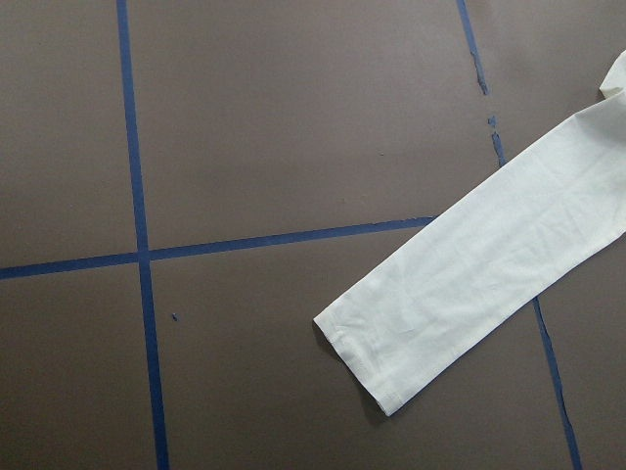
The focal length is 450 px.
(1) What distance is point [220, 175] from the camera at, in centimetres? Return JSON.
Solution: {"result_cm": 46.2}
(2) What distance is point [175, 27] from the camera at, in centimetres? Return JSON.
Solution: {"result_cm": 48.9}
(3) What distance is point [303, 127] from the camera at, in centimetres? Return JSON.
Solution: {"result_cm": 49.1}
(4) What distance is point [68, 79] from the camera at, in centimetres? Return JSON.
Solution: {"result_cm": 45.6}
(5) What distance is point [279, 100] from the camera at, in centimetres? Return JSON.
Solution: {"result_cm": 49.3}
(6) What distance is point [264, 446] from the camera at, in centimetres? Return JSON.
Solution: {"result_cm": 41.3}
